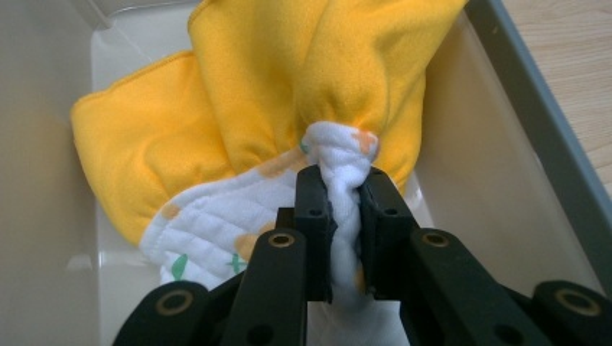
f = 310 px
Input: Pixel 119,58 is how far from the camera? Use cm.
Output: 19.3 cm
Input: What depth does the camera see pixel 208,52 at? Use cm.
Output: 10.8 cm
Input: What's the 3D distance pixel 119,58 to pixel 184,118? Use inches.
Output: 4.1 in
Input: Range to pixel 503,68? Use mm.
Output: 111 mm
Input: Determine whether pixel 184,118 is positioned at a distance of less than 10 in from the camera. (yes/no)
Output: Yes
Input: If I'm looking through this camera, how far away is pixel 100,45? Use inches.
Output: 7.6 in
